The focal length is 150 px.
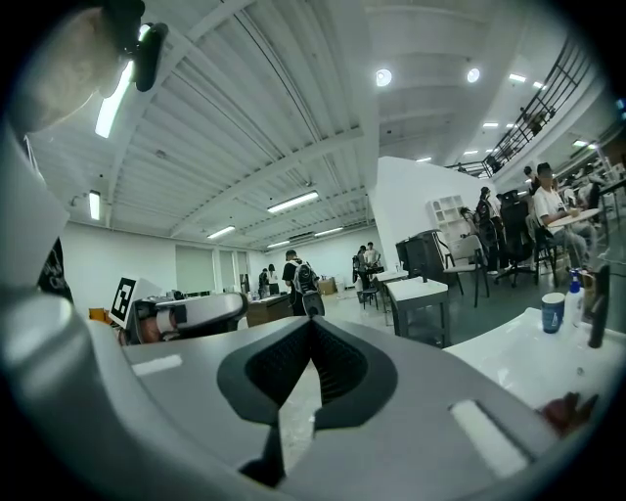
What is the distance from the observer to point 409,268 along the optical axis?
2.63m

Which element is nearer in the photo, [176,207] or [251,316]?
[251,316]

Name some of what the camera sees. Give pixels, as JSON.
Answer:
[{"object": "towel", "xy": [567, 411]}]

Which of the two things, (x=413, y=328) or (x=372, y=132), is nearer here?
(x=413, y=328)

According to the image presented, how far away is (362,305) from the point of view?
3466 mm

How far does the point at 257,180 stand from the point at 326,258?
379.8 cm

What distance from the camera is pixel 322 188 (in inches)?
131.15

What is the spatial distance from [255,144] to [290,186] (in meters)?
1.28

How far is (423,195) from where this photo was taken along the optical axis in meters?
3.33

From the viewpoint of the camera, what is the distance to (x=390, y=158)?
12.212 feet

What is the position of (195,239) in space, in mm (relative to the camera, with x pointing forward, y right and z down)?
(4375, -4105, -186)

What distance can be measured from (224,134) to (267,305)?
249.3 centimetres

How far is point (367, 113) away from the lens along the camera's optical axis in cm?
137.0

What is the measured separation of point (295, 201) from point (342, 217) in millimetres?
2503

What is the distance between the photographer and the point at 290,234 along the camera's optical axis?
16.971 feet

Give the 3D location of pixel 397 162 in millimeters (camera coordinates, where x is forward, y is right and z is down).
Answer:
(3641, 2465, -2375)

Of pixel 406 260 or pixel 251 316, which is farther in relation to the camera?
pixel 406 260

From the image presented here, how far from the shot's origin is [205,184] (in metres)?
2.28
